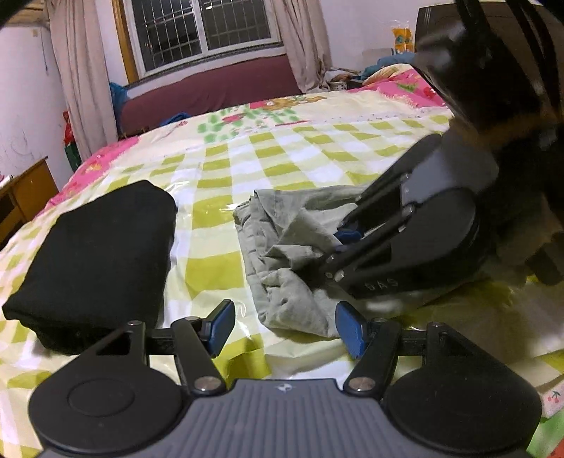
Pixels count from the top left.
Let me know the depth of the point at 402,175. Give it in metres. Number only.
0.192
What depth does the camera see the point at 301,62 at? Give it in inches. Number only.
71.0
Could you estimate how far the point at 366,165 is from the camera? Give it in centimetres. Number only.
38.5
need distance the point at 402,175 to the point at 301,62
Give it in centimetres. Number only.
217.6
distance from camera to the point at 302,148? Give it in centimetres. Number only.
47.9
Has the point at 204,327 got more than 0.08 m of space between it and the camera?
yep
